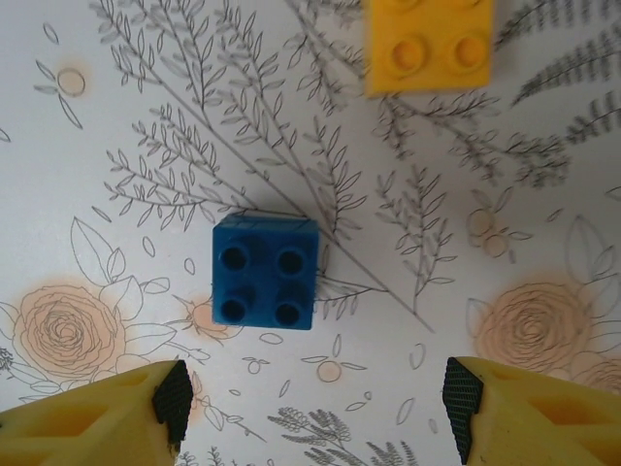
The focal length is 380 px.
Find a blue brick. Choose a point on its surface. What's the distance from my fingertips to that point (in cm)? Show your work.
Where the fingertips would meet: pixel (318, 377), depth: about 9.3 cm
Blue brick: pixel (265, 271), depth: about 11.3 cm
Ahead = object depth - fingertip depth = 11.3 - 9.3 = 2.0 cm
Right of the fingertips: about -1.5 cm
Down from the fingertips: about -2.4 cm
Distance = sqrt(ahead^2 + right^2 + down^2) = sqrt(2.0^2 + (-1.5)^2 + (-2.4)^2) = 3.5 cm
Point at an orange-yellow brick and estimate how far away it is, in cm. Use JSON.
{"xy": [427, 43], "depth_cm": 9.9}
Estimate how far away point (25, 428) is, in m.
0.063
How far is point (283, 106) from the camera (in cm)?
12.1
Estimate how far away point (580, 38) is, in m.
0.116
